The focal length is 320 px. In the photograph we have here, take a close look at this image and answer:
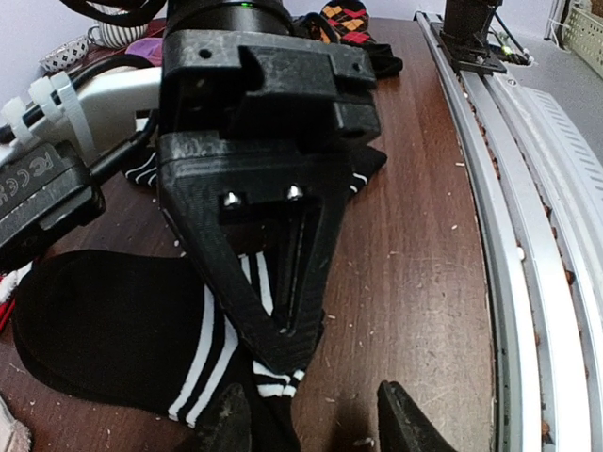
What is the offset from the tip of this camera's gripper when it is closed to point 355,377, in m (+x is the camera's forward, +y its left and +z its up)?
(0.024, -0.017, -0.005)

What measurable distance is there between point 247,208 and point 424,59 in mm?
328

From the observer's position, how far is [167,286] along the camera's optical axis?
142 millimetres

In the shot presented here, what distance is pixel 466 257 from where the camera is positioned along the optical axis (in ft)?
0.488

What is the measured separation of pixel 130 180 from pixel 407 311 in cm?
20.0

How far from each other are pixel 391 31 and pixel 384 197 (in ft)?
1.179

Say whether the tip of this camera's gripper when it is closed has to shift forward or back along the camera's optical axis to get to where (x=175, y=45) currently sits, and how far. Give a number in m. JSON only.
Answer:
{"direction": "back", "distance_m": 0.031}

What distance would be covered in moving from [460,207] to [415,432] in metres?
0.139

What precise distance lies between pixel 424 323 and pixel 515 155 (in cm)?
15.7

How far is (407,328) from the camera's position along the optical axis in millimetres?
129

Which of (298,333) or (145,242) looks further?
(145,242)

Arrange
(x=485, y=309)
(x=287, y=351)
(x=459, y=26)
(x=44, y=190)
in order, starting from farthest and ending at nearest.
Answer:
(x=459, y=26)
(x=485, y=309)
(x=287, y=351)
(x=44, y=190)

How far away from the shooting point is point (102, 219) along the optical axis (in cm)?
18.4

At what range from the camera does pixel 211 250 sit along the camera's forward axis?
9.0 cm

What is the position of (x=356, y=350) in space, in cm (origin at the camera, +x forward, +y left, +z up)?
(12.5, -1.9, -4.8)

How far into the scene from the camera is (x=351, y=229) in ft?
0.540

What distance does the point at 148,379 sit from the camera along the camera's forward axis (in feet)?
0.378

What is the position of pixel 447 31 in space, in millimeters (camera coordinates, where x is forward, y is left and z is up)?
(329, -179, 266)

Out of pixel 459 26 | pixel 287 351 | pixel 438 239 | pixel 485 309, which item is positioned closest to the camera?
pixel 287 351

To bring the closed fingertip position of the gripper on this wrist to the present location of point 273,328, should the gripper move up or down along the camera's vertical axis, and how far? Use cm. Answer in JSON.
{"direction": "up", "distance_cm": 2.1}

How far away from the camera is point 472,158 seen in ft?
0.654

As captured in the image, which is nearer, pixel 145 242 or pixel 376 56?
pixel 145 242

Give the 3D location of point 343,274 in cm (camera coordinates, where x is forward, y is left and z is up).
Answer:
(14.8, -1.6, -1.8)

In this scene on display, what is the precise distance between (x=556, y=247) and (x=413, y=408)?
0.462 feet

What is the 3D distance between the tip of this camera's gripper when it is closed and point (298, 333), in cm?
2.3

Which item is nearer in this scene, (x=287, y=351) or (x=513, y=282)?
(x=287, y=351)

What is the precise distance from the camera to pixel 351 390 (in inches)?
4.51
